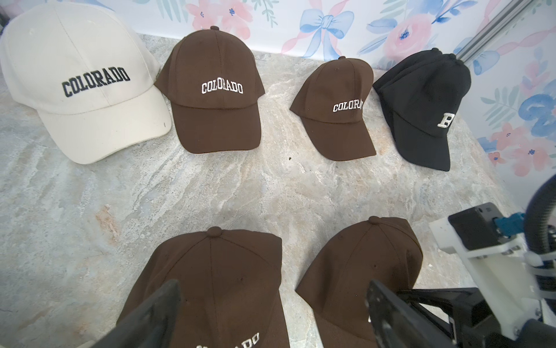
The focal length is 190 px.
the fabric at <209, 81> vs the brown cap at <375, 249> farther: The fabric.
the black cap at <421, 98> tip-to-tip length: 9.1 inches.
